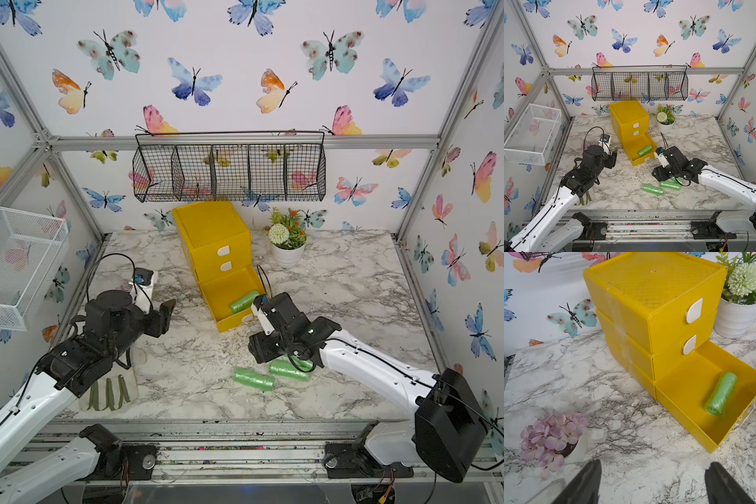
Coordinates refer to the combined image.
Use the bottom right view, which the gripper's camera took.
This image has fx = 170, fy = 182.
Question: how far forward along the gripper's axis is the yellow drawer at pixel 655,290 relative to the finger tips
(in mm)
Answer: Close to 224 mm.

